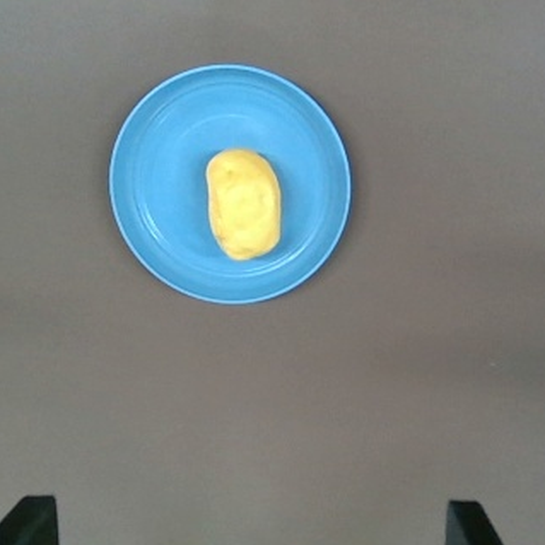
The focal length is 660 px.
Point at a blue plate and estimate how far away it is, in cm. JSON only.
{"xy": [207, 110], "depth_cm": 54.5}
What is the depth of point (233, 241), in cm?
53.2
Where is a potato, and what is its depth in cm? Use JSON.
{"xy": [246, 195], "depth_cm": 52.3}
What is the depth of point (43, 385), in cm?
62.8
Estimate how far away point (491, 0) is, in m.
0.523
